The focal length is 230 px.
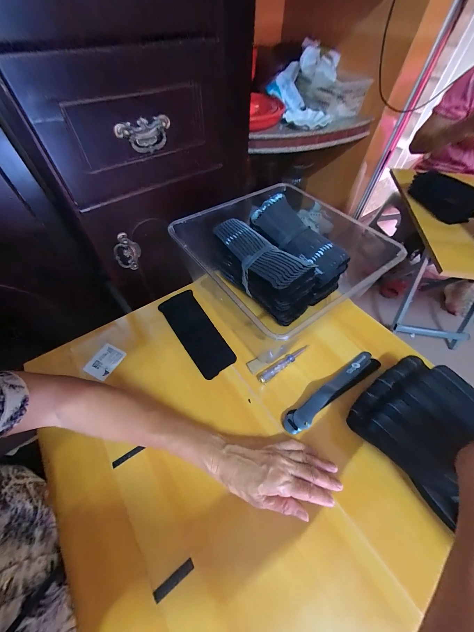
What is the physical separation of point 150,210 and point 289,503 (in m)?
0.531

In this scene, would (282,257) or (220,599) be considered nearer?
(220,599)

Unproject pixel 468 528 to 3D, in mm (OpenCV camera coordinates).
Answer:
(175, 161, 173)

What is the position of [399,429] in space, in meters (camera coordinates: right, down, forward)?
(0.205, 0.144, 0.288)

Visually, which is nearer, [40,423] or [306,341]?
[40,423]

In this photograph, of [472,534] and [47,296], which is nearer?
[472,534]

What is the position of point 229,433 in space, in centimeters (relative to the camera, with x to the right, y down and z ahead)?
(-1.1, 17.7, 34.3)

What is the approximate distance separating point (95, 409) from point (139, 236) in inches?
14.05

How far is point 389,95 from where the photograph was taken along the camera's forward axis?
983mm

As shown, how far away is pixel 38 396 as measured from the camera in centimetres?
26.2

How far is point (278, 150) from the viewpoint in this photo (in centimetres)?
94.7

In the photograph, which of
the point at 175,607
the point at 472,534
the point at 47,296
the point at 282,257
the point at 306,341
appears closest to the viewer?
the point at 472,534

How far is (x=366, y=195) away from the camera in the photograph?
149.1 cm

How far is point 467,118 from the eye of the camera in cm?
87.7

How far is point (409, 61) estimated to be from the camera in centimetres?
91.3

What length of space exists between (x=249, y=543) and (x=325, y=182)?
1.653m

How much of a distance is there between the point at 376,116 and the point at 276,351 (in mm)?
1317

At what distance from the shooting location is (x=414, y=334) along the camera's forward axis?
1050 mm

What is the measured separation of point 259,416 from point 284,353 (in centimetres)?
11.9

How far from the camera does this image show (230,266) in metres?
0.481

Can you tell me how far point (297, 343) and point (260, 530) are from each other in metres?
0.274

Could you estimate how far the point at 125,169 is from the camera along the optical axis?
386 mm

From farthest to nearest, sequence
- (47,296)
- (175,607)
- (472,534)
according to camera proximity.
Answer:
1. (47,296)
2. (175,607)
3. (472,534)
